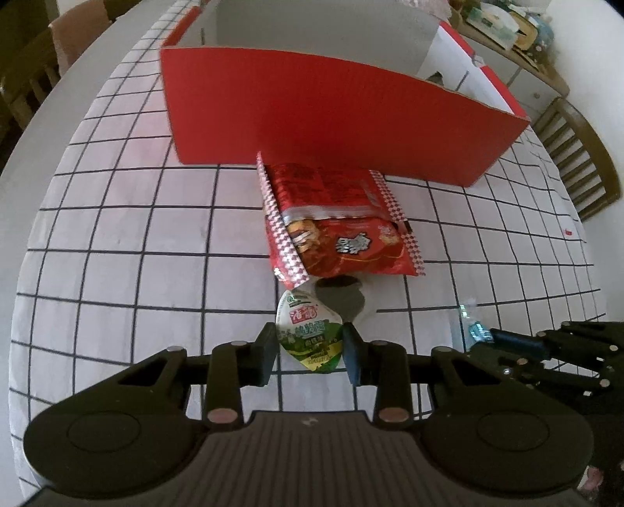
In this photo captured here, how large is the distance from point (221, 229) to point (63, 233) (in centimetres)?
13.6

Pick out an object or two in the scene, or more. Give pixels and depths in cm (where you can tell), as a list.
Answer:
- sideboard [537,93]
- checked tablecloth [136,242]: 18.1 cm
- small white-and-green lidded cup [307,332]: 14.2 cm
- open red cardboard box [332,116]: 17.6 cm
- red snack bag [335,222]: 17.0 cm

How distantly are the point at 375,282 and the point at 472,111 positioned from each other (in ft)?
0.472

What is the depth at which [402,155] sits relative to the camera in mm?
217

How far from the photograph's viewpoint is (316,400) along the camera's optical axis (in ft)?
0.542

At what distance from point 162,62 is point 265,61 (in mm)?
61

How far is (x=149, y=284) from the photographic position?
0.566 ft

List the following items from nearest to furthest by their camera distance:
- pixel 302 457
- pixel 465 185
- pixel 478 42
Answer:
pixel 302 457 < pixel 465 185 < pixel 478 42

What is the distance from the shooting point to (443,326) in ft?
0.658

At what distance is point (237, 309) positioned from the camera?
17.9 cm

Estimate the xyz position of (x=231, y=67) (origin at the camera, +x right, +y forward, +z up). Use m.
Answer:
(-0.044, 0.134, 0.108)

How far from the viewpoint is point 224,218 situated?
0.662 ft

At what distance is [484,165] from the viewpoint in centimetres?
22.8

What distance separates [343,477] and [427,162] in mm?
242

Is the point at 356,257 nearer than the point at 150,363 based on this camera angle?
No

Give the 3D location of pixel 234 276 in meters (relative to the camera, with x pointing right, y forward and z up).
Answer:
(-0.048, 0.187, -0.011)

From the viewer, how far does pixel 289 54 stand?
128 millimetres

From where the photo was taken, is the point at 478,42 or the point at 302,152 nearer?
the point at 302,152
